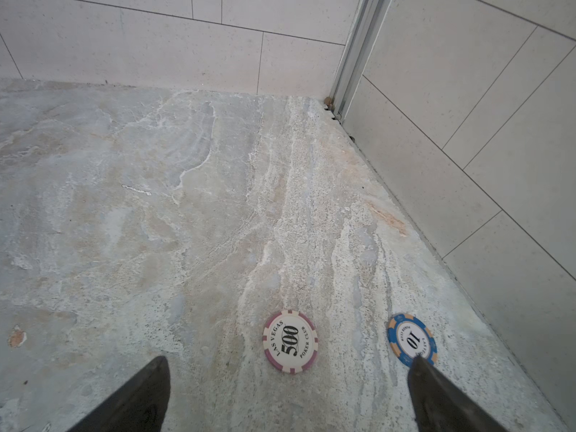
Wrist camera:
> From the camera, how far is the point at <183, 256> (centimetres)?
19.8 centimetres
> What distance is the point at <518, 185> from the camera at (centimetres)?
21.4 centimetres
> Is it the point at <448, 403> or the point at <133, 291> that's closer to the camera?
The point at <448, 403>
> How far back from the point at <147, 153> is the point at <227, 116> along the optical axis (centimetres)?
8.9 centimetres
> what's the real distance the point at <448, 403> to the point at <147, 153>
In centimetres, please.
30.6 centimetres
> What depth does the camera see the point at <377, 94> at (centimetres)?
33.1 centimetres
> Roughly how far is the point at <518, 185> from the point at <183, 256> in the actual scene (centimetres)?
29.3 centimetres
